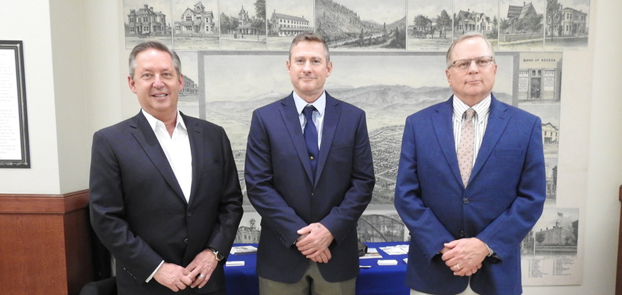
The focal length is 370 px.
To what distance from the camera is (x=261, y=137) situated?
196 cm

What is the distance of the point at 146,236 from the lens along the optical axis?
1.79 meters

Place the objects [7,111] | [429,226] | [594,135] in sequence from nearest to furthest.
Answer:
[429,226]
[7,111]
[594,135]

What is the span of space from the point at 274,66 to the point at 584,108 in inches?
98.8

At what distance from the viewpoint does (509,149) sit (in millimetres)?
1674

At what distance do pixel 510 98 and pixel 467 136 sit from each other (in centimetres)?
155

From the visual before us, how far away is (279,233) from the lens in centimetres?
188

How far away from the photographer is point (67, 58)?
2.67 metres

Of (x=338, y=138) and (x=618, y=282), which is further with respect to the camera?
(x=618, y=282)

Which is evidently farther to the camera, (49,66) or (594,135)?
(594,135)

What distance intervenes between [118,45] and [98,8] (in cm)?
31

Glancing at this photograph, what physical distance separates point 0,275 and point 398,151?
293 centimetres

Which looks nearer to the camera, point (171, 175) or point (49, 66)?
point (171, 175)

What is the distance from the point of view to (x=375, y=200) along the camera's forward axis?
3033 mm

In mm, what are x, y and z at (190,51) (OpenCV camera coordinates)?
(-935, -743, 2900)

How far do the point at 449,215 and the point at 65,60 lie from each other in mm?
2710

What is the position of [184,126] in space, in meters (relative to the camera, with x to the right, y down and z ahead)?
(-0.65, -0.11, 1.92)

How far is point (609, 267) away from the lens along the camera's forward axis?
313cm

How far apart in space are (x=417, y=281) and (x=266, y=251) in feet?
2.52

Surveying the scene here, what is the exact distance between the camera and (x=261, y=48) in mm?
2914

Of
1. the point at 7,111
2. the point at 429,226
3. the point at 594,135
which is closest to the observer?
the point at 429,226

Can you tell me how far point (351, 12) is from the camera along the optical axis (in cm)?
291

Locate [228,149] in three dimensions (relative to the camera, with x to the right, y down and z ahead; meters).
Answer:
(-0.45, 0.01, 2.04)
